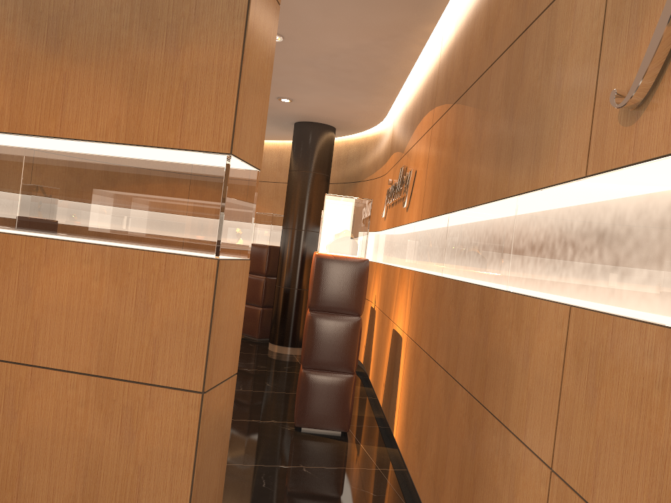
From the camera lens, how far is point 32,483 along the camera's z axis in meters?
2.32

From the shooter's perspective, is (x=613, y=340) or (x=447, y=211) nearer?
(x=613, y=340)

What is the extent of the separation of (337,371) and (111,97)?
316 centimetres

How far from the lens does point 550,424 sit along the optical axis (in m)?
1.85

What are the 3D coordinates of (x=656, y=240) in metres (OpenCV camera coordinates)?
(0.78, -0.03, 1.40)

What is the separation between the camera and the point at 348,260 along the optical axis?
15.9ft

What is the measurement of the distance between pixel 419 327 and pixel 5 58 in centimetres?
295

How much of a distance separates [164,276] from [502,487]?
1521mm

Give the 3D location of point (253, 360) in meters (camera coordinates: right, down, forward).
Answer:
(-1.06, 1.41, 7.52)

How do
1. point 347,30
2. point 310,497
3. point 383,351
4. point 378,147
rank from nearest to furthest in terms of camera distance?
point 310,497, point 347,30, point 383,351, point 378,147

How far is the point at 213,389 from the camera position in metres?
2.32

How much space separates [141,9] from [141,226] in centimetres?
85

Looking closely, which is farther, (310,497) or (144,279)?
(310,497)

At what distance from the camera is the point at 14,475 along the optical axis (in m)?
2.33

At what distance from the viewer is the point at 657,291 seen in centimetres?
137

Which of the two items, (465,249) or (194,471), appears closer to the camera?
(194,471)

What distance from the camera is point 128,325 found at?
227 cm

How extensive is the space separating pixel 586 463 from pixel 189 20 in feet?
6.72

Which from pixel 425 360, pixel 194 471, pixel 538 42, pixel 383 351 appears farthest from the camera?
pixel 383 351

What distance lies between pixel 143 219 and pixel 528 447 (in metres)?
1.65

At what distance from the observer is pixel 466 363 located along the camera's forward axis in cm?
286

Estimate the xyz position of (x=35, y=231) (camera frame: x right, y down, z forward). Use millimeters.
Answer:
(-1209, -80, 2338)

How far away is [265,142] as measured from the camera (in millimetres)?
10255
